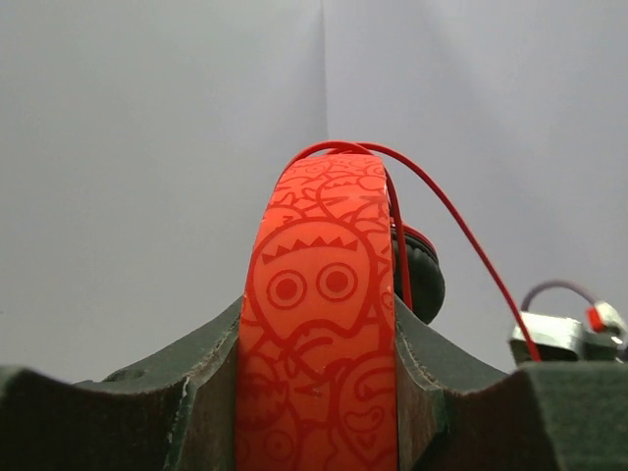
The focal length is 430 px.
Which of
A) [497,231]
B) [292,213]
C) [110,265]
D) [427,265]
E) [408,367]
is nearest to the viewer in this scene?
[408,367]

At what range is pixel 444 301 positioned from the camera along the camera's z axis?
0.822 m

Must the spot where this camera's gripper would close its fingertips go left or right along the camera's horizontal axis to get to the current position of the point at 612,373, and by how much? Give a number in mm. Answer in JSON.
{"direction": "right", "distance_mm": 22}

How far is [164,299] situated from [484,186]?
0.549 metres

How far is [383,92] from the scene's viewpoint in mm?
797

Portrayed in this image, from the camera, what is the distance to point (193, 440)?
0.227 feet

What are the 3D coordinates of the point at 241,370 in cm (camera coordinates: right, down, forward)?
(-1.7, 3.1, 10.0)

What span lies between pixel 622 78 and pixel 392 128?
0.369 metres

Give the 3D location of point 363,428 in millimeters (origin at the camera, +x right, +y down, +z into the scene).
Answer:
(11, 41, 90)

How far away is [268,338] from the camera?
0.097 meters

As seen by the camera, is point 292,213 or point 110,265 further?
point 110,265

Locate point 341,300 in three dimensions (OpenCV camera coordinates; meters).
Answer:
(0.007, 0.015, 0.097)

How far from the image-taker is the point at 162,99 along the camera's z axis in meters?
0.612

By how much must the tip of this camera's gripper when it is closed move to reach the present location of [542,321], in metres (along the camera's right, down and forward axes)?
(0.147, 0.036, 0.117)

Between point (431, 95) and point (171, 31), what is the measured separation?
1.404 feet

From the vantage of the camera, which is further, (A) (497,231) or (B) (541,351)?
(A) (497,231)

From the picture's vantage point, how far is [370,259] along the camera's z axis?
0.101 metres

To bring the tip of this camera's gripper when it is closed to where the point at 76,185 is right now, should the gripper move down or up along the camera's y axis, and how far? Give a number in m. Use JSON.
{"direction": "up", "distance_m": 0.080}

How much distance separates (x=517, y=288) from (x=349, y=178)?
69.9cm

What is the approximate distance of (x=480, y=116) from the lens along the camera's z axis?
0.691 m

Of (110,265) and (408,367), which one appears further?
(110,265)

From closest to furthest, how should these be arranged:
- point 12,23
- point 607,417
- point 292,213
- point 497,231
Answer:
1. point 607,417
2. point 292,213
3. point 12,23
4. point 497,231

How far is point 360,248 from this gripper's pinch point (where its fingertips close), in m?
0.050

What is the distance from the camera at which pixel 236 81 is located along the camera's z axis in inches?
27.89

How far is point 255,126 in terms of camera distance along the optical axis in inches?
29.53

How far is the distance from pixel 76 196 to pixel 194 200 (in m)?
0.172

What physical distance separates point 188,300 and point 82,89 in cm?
32.4
